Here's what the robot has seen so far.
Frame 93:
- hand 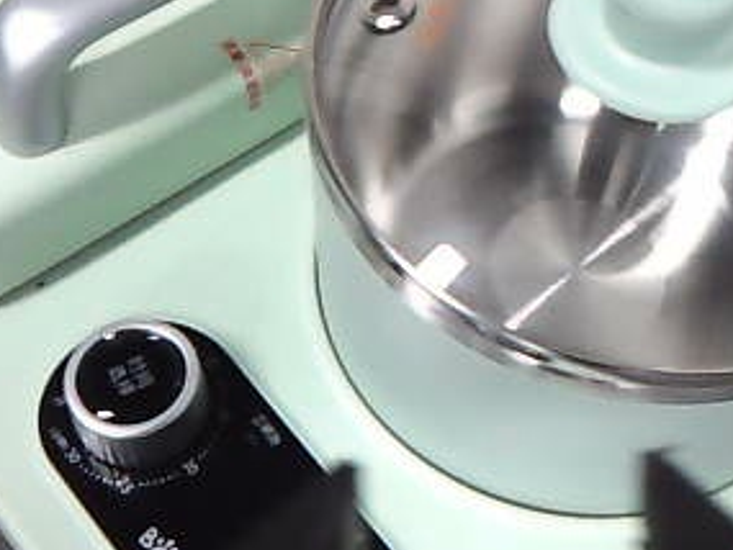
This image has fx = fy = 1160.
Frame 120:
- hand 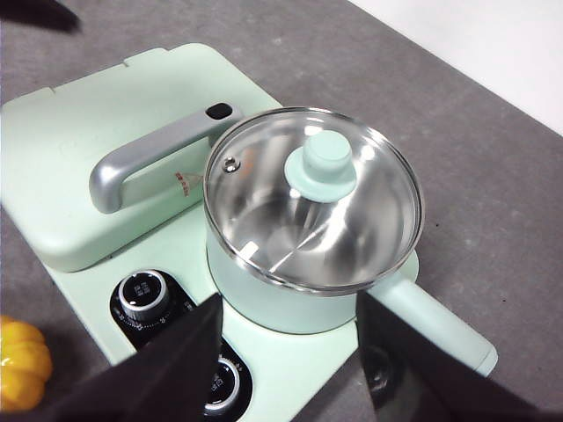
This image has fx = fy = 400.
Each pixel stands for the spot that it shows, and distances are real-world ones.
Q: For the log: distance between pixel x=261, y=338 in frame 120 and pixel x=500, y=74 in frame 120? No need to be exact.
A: 55 cm.
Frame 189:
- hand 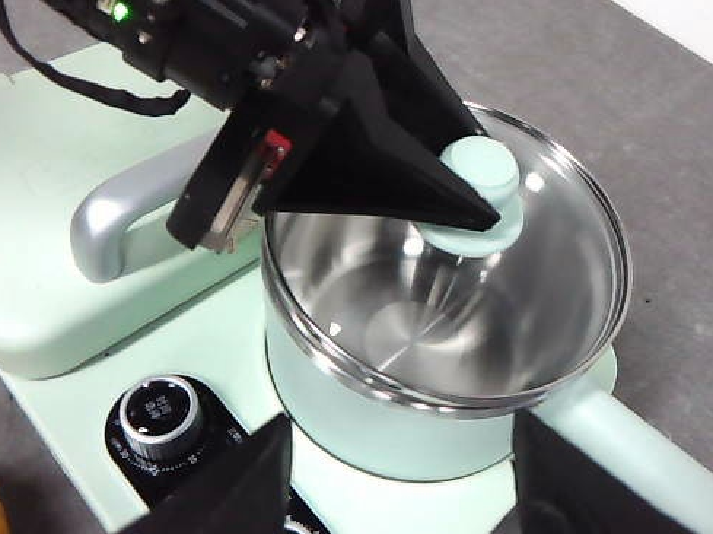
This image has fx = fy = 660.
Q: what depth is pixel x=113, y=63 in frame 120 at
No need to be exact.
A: 53 cm.
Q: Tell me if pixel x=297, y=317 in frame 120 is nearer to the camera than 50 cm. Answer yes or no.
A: Yes.
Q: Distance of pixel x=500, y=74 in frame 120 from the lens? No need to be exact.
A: 61 cm.
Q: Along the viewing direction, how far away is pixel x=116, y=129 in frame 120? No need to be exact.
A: 36 cm.
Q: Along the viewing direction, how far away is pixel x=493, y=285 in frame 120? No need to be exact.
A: 43 cm.
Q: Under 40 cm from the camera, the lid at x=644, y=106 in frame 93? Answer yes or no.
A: Yes.
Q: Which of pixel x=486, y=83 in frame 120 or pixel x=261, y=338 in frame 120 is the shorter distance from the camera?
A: Pixel x=261, y=338 in frame 120.
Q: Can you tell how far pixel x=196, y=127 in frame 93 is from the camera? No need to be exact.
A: 33 cm.
